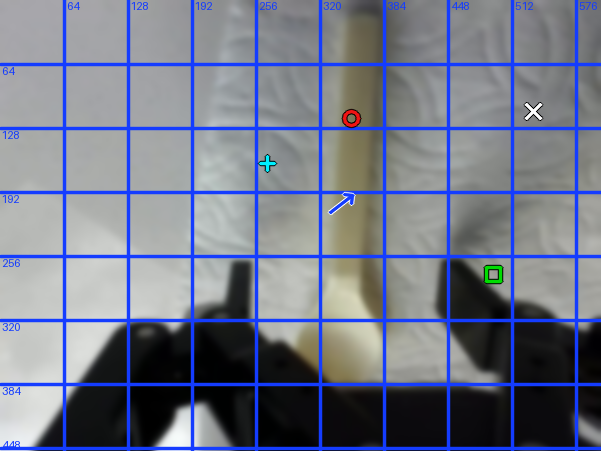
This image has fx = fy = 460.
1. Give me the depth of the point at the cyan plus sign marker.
150 millimetres
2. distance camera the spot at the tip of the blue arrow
156 millimetres
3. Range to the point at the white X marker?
143 millimetres
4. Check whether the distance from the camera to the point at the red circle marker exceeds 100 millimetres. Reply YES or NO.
YES
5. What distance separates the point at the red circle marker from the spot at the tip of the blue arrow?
27 millimetres
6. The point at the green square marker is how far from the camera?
180 millimetres
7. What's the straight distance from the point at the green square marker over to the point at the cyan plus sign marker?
97 millimetres
